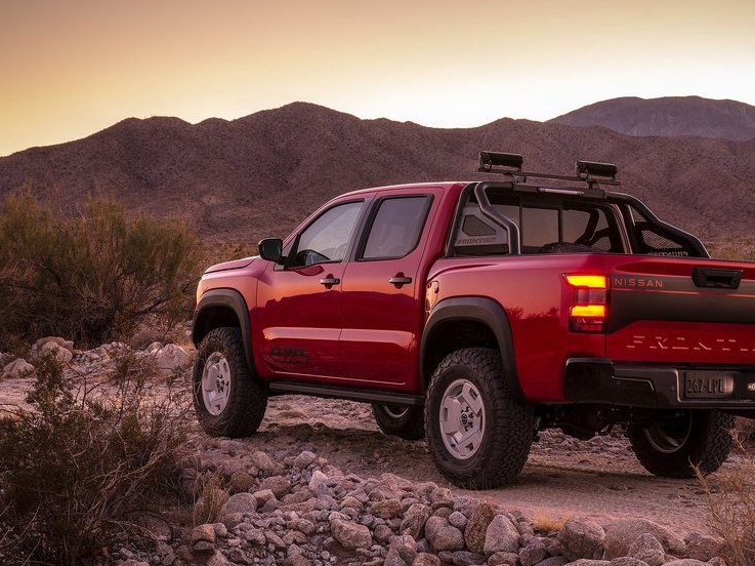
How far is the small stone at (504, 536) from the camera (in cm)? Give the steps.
Edge pixels: (501, 513), (501, 552)
Real size ≈ 20.6 cm
Size in pixels = 552 - 513 = 39 px
Focal length ≈ 1070 px
Depth = focal length * real size / size in pixels = 1070 * 20.6 / 39 = 565.2 cm
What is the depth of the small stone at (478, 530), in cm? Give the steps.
Edge pixels: (487, 501), (469, 551)
Real size ≈ 28.4 cm
Size in pixels = sqrt((487 - 469)^2 + (551 - 501)^2) = 53 px
Depth = focal length * real size / size in pixels = 1070 * 28.4 / 53 = 573.4 cm
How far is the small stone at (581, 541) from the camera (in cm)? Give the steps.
Edge pixels: (556, 538), (605, 538)
Real size ≈ 24.8 cm
Size in pixels = 605 - 556 = 49 px
Depth = focal length * real size / size in pixels = 1070 * 24.8 / 49 = 541.6 cm
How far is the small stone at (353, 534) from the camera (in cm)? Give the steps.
Edge pixels: (330, 531), (372, 540)
Real size ≈ 23.3 cm
Size in pixels = sqrt((372 - 330)^2 + (540 - 531)^2) = 43 px
Depth = focal length * real size / size in pixels = 1070 * 23.3 / 43 = 579.8 cm
